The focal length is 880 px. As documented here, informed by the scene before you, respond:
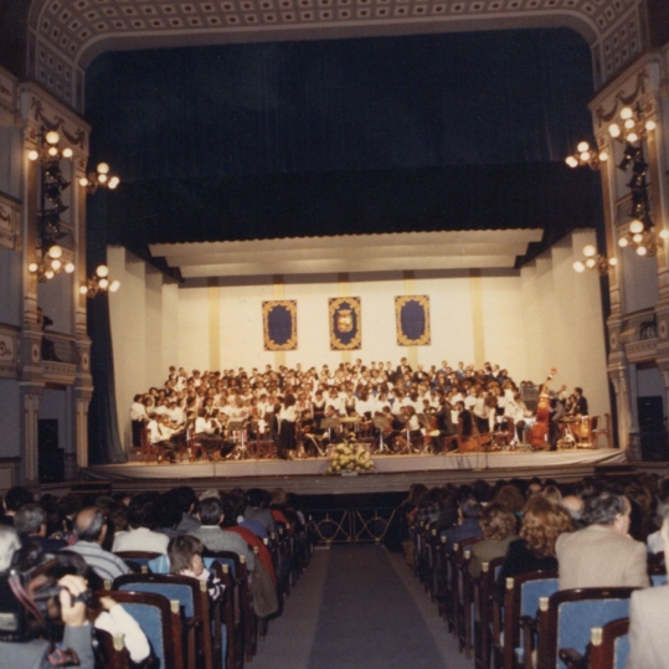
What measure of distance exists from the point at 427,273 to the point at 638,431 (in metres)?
7.86

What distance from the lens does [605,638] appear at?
2.78 metres

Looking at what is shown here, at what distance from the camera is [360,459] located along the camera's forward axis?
12338mm

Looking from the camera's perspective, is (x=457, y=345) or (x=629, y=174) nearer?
(x=629, y=174)

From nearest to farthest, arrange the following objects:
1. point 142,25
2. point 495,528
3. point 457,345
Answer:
point 495,528, point 142,25, point 457,345

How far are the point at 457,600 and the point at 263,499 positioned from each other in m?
2.59

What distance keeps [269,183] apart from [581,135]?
5.50 m

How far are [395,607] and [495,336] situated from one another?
1345 centimetres

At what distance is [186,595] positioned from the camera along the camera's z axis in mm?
3971

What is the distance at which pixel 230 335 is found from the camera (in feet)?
66.2

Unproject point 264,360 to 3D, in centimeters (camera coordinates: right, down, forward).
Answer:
(-157, 59, 2003)

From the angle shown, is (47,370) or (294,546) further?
(47,370)

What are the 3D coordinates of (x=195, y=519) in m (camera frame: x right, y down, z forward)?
(-0.96, 1.28, 6.15)

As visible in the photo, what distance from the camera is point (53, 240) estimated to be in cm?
1301

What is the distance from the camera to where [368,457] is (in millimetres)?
12494

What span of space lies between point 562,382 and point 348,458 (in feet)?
23.6

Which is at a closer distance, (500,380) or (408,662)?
(408,662)

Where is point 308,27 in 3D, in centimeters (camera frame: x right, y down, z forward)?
(-44, -516, 1488)

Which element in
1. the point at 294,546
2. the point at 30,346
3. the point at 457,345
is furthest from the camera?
the point at 457,345

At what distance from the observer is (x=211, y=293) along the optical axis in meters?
20.4

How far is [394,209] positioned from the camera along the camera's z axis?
16.0m

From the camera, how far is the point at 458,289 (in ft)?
66.4

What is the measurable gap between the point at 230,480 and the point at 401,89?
7189 mm
